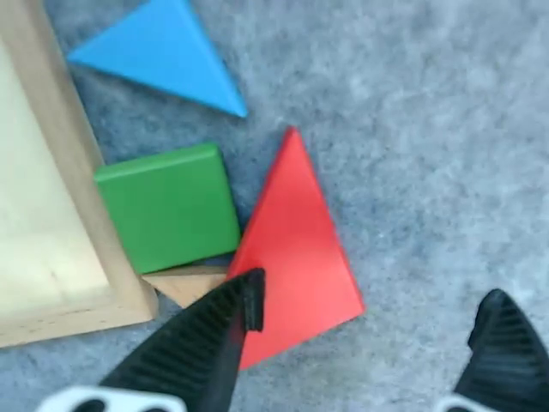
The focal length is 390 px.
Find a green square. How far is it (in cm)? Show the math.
Pixel: (167, 207)
Edge pixels: (113, 223), (231, 194)
Size in pixels = √((231 - 113)² + (223 - 194)²) = 122 px
Physical size ≈ 3.6 cm
Distance from the camera = focal length × physical size / size in pixels = 390 × 3.6 / 122 = 11.5 cm
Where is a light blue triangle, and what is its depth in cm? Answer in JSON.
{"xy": [164, 56], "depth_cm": 9.3}
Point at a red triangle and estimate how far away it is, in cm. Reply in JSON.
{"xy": [296, 249], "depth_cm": 12.0}
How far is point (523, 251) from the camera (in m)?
0.120
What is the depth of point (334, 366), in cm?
14.6
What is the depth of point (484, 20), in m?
0.091
